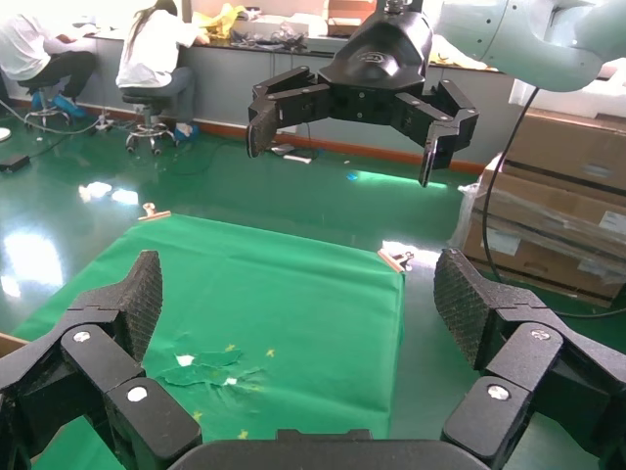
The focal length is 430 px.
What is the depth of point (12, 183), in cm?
289.6
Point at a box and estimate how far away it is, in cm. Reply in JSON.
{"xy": [612, 161], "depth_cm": 164.3}
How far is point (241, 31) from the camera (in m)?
3.29
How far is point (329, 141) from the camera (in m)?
3.40
